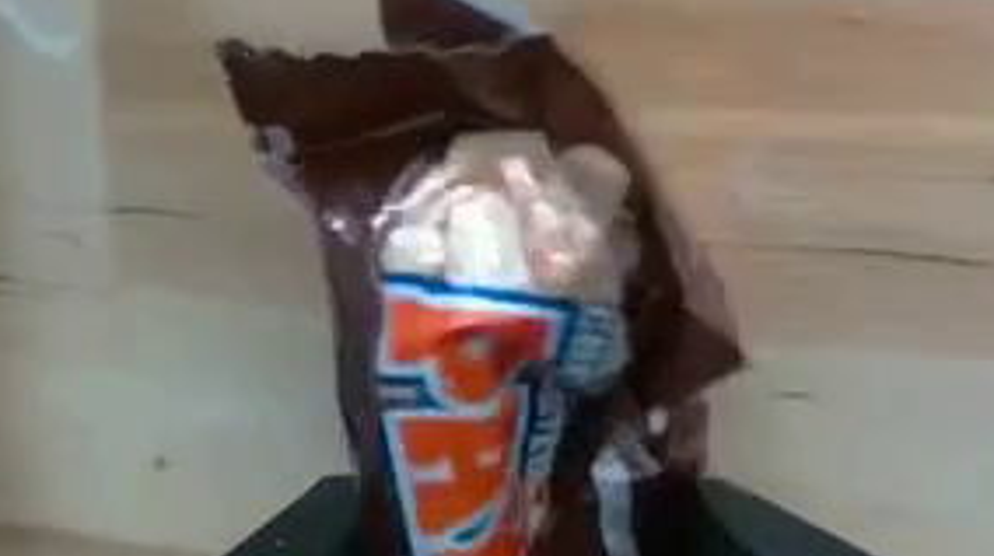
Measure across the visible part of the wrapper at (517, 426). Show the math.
True size: about 2.8 cm
Edges: (357, 461), (703, 387)
Size in the image = sqrt((703 - 357)^2 + (461 - 387)^2) = 354 px
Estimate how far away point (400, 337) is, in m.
0.083
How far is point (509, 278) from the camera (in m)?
0.082
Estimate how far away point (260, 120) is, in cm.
9.6
